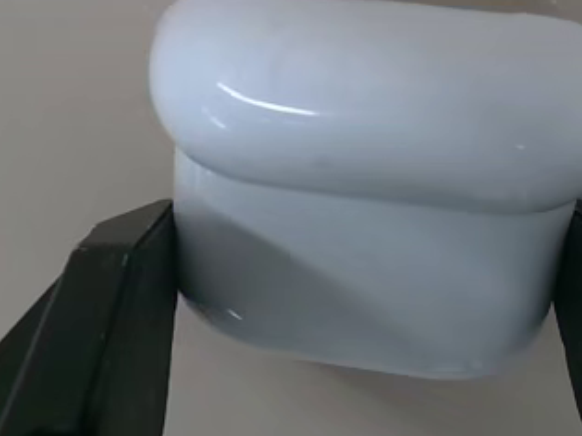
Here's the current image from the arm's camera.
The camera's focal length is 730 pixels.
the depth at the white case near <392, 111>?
approximately 2.9 in
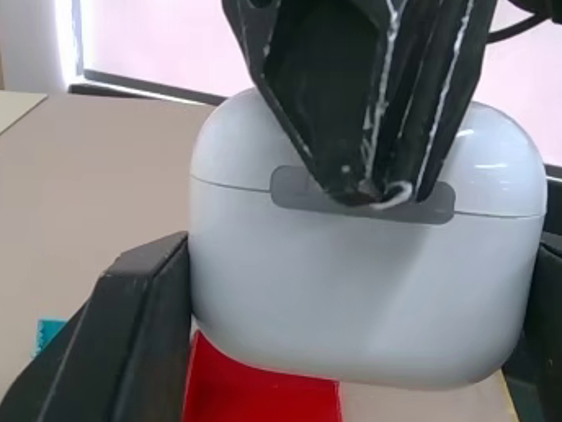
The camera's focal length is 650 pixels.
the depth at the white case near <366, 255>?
approximately 3.4 in
